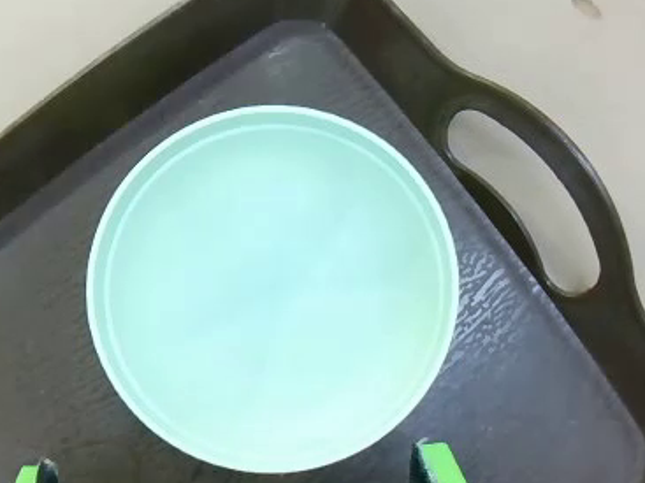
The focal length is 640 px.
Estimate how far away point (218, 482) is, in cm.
23.7
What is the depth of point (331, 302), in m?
0.197
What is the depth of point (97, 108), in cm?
24.7
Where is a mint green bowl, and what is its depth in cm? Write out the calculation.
Location: (271, 288)
Edge pixels: (86, 289), (457, 289)
Apparent size = 457 - 86 = 371 px
True size ≈ 11.3 cm
Depth = focal length × true size / apparent size = 640 × 11.3 / 371 = 19.5 cm
